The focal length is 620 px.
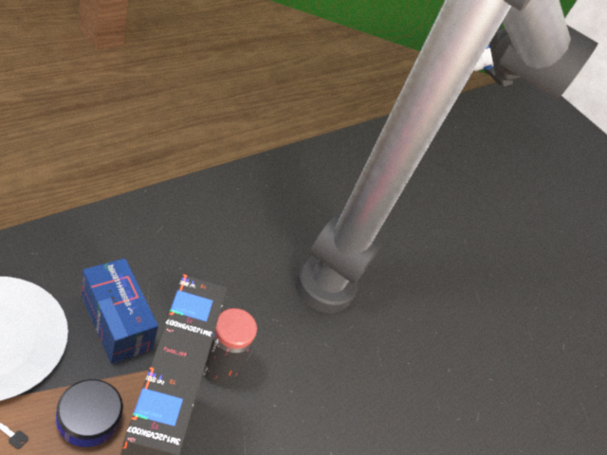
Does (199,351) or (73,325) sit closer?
(199,351)

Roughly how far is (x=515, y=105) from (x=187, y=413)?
1.454 metres

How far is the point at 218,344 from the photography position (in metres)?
0.871

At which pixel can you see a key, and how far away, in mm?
(14, 437), 813 mm

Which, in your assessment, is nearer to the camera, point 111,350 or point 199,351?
point 199,351

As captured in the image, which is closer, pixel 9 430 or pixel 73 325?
pixel 9 430

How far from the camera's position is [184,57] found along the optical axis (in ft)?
8.707

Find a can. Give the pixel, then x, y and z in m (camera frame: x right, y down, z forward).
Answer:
[89, 412], at (-0.285, 0.247, 0.830)

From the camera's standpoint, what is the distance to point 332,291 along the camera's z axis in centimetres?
108.1

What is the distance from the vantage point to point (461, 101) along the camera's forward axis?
1683mm

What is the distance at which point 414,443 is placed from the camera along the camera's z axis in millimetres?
983

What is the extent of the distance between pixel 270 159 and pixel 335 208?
173 mm

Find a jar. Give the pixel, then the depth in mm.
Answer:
[229, 346], 864 mm

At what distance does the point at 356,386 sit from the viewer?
3.337ft

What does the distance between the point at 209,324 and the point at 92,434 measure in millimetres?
273

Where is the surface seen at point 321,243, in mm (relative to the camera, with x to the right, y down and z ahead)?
(30, 26, 1009)

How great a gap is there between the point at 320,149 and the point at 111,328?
66.7 centimetres

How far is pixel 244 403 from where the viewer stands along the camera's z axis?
37.04 inches

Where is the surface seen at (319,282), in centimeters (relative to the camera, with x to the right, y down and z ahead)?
(2.7, 9.7, 107.8)

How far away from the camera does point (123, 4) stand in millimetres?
2427

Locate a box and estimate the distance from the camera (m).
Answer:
(119, 310), 0.898 m
